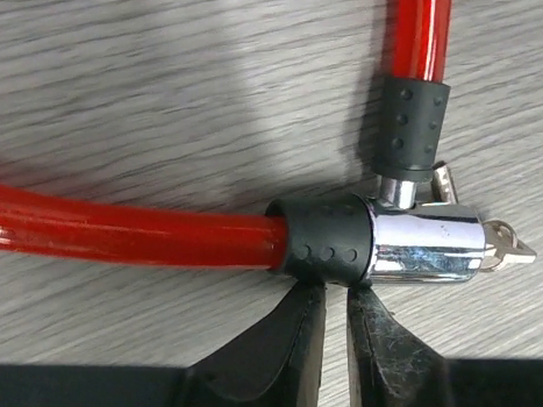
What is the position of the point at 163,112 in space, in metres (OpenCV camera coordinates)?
(-0.024, -0.021, 0.119)

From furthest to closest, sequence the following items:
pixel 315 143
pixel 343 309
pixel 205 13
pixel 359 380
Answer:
pixel 343 309
pixel 315 143
pixel 205 13
pixel 359 380

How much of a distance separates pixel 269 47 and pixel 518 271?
0.419ft

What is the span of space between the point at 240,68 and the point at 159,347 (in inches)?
3.08

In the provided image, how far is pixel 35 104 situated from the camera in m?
0.11

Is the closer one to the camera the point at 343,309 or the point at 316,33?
the point at 316,33

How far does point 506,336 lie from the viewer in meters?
0.19

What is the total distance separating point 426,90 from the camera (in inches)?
4.83

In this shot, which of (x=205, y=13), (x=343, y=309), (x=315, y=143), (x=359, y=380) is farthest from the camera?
(x=343, y=309)

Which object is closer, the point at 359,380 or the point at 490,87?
the point at 359,380

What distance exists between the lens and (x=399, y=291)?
16.4 cm

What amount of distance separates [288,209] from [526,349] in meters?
0.14

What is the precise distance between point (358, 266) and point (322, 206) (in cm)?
1.8

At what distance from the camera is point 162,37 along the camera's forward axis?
11.3cm

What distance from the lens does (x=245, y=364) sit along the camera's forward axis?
0.08 metres

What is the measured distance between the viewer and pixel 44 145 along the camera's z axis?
11.4cm

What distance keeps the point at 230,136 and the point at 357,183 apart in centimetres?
3.9

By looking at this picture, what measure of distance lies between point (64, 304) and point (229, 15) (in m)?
0.08

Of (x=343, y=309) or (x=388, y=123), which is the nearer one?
(x=388, y=123)

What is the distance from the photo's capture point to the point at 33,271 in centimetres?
12.4

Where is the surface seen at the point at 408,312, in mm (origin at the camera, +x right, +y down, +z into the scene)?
(48, 38, 169)

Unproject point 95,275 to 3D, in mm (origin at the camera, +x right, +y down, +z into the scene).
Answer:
(-42, 18, 128)

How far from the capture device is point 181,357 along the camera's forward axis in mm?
146
